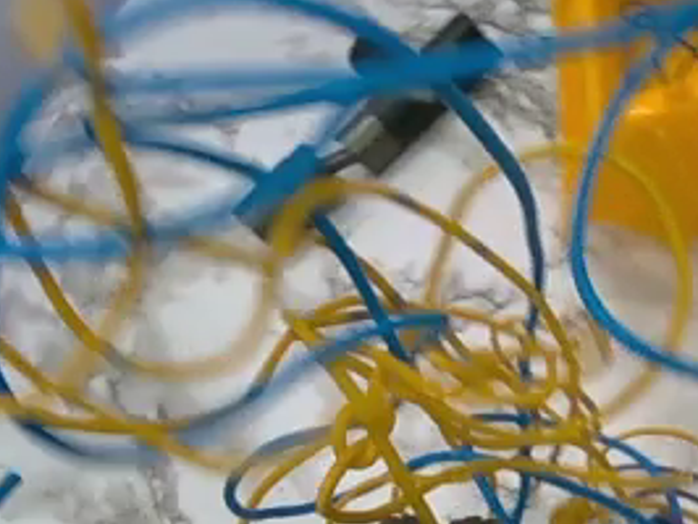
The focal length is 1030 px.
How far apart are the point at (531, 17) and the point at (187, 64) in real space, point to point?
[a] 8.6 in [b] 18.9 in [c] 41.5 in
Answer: [a]
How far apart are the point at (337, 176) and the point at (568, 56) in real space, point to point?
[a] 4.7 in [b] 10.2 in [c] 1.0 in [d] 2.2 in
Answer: [a]
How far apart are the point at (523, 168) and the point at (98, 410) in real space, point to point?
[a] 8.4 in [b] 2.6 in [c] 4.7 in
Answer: [a]
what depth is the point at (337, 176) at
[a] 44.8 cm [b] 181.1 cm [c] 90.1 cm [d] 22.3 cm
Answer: [a]
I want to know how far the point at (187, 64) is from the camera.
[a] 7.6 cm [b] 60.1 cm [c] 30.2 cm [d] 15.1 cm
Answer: [b]
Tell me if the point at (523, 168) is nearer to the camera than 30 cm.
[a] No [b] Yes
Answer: [a]
